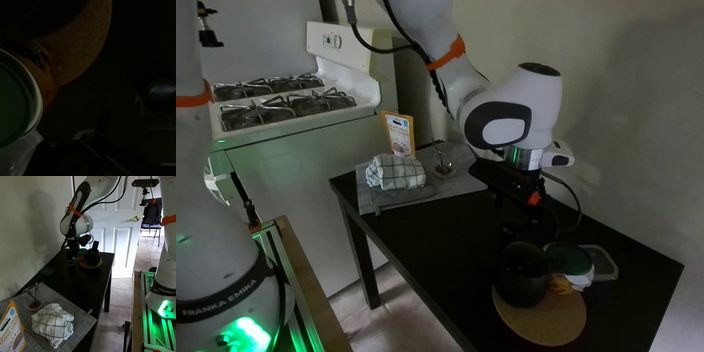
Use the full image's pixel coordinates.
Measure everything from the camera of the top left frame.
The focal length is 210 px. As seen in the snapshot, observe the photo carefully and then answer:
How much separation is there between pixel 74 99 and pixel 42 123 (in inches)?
2.04

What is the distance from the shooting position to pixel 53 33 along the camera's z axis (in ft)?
0.691

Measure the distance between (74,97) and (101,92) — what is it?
0.032m

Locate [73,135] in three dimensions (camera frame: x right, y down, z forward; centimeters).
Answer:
(-1.7, 5.9, 26.6)

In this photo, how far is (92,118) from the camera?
0.830 ft

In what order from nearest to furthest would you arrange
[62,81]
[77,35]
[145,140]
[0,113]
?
1. [0,113]
2. [77,35]
3. [62,81]
4. [145,140]

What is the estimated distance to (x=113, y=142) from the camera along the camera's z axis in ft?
0.866

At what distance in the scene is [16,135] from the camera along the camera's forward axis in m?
0.180

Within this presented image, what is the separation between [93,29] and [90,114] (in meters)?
0.098

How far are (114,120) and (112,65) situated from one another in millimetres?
69

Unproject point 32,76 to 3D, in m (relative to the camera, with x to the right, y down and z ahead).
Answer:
(-0.040, -0.008, 0.165)

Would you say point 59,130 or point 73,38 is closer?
point 73,38

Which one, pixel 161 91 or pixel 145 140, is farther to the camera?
pixel 145 140

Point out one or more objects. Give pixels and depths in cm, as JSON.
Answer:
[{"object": "black ball", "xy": [163, 94], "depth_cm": 18.8}]

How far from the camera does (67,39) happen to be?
21.2 centimetres

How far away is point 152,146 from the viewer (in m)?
0.259

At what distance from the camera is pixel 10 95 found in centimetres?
16.7

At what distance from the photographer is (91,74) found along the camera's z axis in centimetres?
23.1
